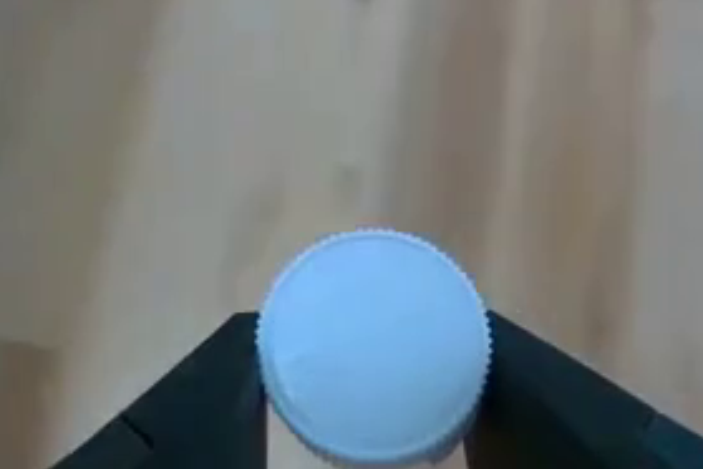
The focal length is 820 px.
**Can the hand, opened 60 mm, get around the white cap? True or false?**
True

